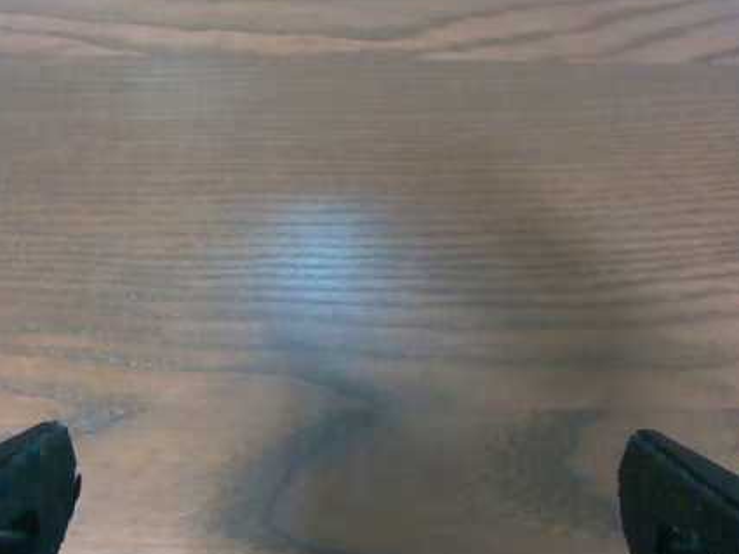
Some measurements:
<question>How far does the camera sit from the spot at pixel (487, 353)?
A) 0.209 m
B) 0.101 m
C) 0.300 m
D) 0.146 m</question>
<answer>A)</answer>
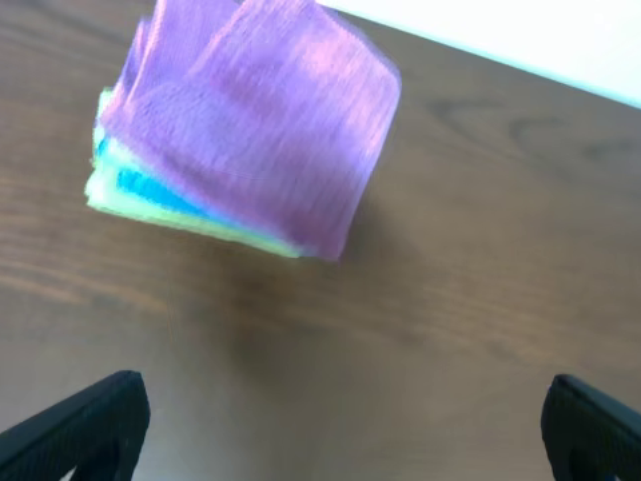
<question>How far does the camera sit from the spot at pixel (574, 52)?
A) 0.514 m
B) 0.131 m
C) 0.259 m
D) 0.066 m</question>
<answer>A)</answer>
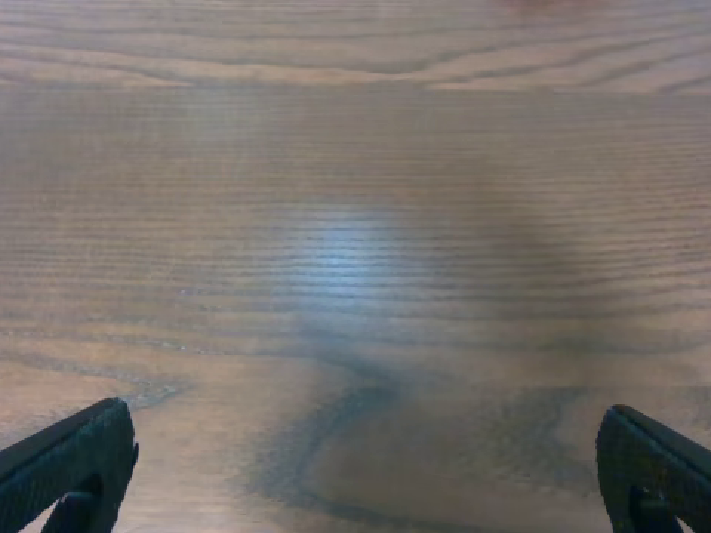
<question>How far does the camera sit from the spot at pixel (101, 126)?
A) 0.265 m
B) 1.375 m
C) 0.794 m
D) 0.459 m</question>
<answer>A)</answer>
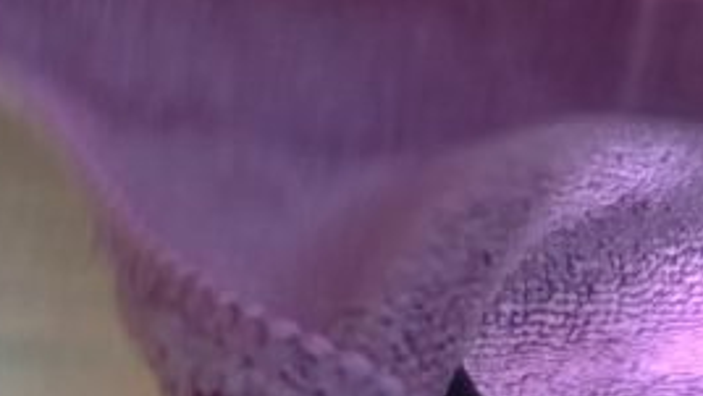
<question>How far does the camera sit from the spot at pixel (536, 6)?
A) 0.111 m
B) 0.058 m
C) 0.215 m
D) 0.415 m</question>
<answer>C)</answer>
